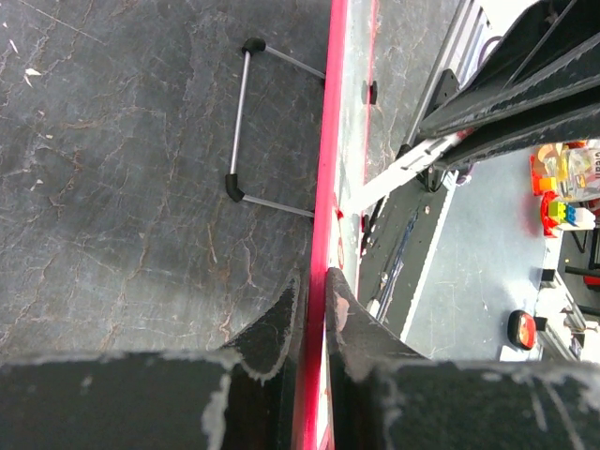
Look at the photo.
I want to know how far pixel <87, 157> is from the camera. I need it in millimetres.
294 mm.
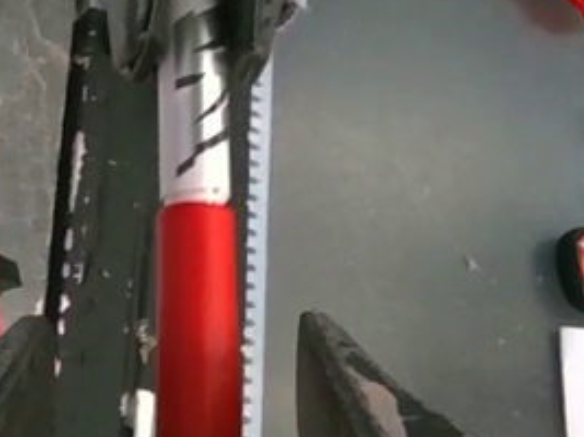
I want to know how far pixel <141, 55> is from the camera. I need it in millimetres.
135 mm.
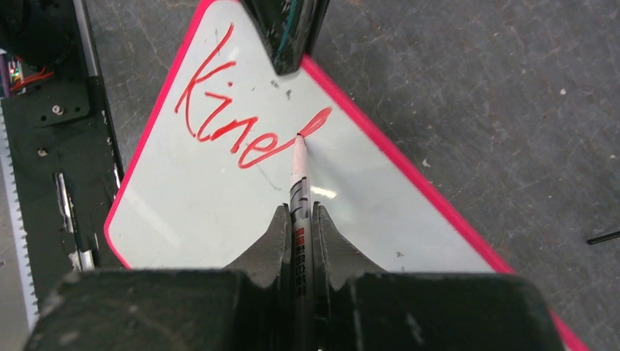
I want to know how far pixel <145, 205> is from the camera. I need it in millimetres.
278 mm.
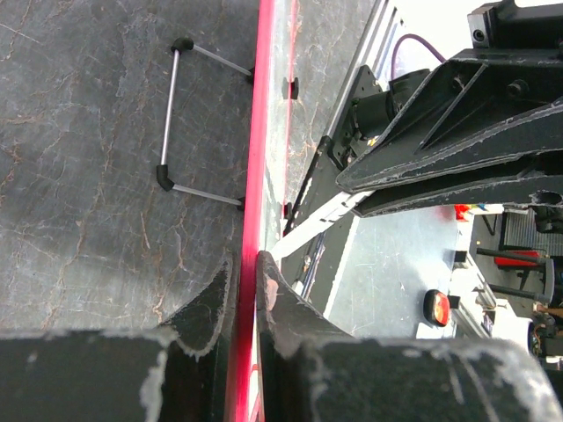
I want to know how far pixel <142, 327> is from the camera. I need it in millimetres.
330 mm.
